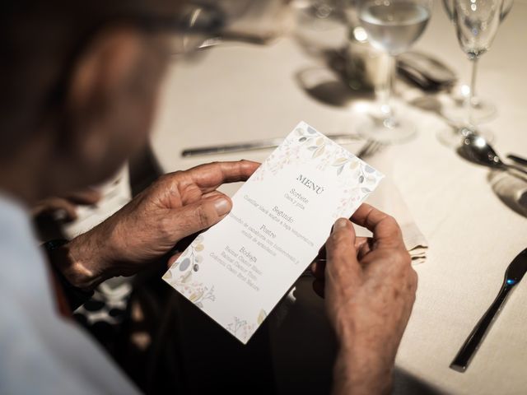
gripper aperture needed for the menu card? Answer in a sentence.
I'd put it at 93 mm.
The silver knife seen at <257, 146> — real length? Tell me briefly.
About 204 mm, I think.
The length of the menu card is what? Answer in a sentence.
I'd put the menu card at 199 mm.
